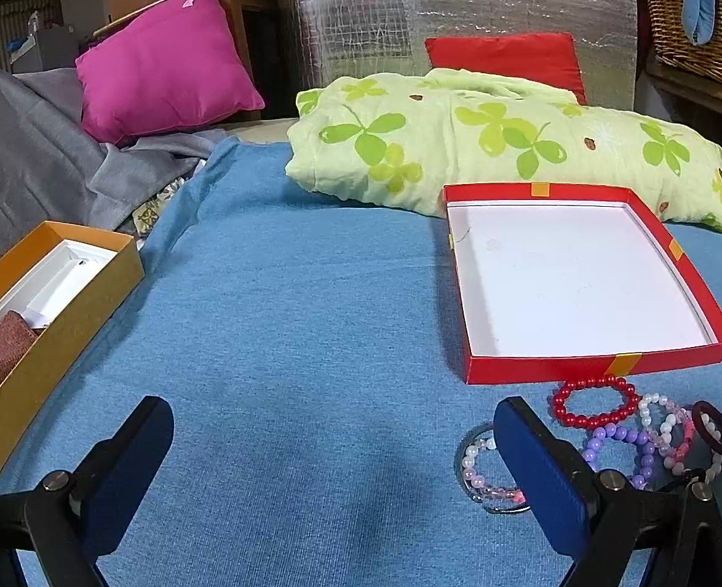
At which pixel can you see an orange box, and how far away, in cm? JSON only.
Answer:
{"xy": [18, 343], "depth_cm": 26.6}

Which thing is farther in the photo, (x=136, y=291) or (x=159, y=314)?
(x=136, y=291)

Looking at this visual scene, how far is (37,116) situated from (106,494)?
0.767 metres

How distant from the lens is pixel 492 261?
1.200 feet

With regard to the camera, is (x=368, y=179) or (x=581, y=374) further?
(x=368, y=179)

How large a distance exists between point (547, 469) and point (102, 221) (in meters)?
0.630

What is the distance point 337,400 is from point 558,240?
300mm

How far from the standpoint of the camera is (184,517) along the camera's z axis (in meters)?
0.190

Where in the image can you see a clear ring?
[485, 475]

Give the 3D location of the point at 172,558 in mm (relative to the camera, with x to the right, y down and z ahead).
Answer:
(-111, 164, 167)

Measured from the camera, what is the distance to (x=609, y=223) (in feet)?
1.309

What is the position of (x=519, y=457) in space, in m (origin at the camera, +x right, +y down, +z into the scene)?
(0.045, 0.045, 0.091)

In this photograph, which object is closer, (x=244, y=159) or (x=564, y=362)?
(x=564, y=362)

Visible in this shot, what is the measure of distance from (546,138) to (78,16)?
498.0 cm

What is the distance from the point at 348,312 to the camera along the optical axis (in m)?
0.329

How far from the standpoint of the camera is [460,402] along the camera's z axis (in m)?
0.246

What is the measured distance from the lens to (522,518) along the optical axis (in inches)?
6.93

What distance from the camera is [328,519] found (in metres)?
0.190

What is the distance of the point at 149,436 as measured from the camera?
8.5cm

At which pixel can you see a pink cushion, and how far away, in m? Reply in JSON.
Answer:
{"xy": [165, 66], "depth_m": 0.577}
